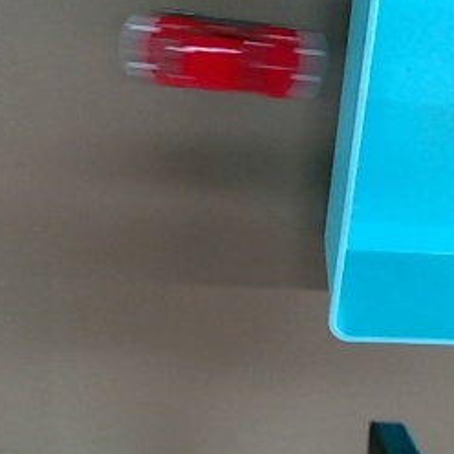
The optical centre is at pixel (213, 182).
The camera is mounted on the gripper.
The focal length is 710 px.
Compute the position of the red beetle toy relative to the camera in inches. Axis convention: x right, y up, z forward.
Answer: (-0.8, 3.2, 17.0)
